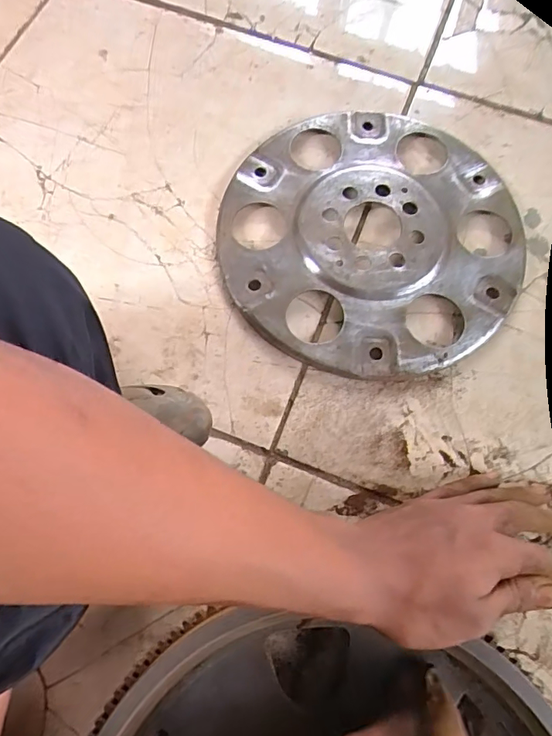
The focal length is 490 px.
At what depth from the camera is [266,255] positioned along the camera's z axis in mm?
420

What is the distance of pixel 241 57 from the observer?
1.639ft

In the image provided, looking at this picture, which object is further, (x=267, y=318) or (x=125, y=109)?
(x=125, y=109)

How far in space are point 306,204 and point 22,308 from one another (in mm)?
287

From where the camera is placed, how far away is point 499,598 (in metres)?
0.276

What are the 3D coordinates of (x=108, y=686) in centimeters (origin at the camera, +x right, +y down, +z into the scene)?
(-11.5, 21.8, 33.5)

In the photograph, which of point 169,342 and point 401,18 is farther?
point 401,18

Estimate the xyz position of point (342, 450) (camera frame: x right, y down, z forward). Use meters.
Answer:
(0.052, 0.063, 0.377)

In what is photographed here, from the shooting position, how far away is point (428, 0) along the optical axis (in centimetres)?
61.8

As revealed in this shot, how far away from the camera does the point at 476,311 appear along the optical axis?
1.307ft

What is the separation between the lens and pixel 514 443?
37.7cm

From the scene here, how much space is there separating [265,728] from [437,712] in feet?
0.351

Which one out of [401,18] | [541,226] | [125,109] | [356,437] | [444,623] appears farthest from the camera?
[401,18]

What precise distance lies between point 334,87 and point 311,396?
1.016 ft

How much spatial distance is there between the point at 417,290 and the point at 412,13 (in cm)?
44.9

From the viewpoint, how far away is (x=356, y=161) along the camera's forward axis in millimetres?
443

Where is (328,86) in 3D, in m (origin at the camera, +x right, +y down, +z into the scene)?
(0.052, -0.274, 0.478)

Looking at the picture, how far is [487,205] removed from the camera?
0.432 meters

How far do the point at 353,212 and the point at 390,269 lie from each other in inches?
2.57

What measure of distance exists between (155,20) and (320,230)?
1.036 ft

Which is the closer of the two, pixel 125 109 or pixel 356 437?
pixel 356 437

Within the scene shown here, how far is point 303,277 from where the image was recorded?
409mm

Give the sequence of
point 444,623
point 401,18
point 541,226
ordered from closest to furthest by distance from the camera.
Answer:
point 444,623
point 541,226
point 401,18
